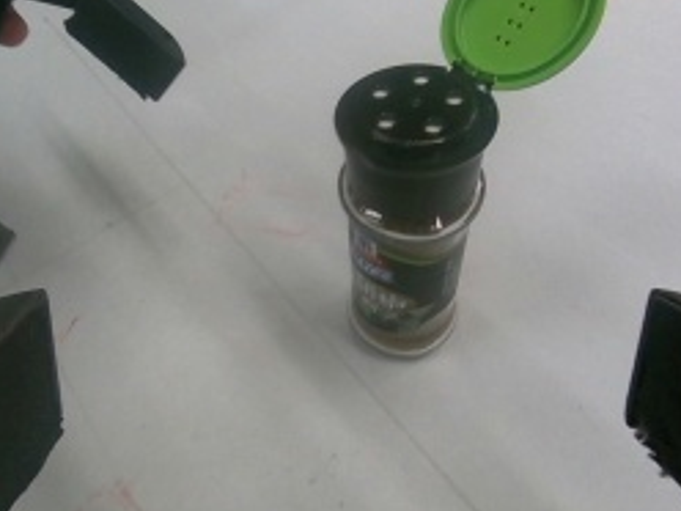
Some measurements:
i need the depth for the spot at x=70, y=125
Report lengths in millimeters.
317 millimeters
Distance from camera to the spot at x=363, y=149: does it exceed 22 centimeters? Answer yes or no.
no
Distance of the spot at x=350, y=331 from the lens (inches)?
9.3 inches
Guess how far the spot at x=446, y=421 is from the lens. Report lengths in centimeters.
21.4 centimeters
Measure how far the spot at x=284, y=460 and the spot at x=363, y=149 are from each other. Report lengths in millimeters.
116 millimeters
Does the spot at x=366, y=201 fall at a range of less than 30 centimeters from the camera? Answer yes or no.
yes
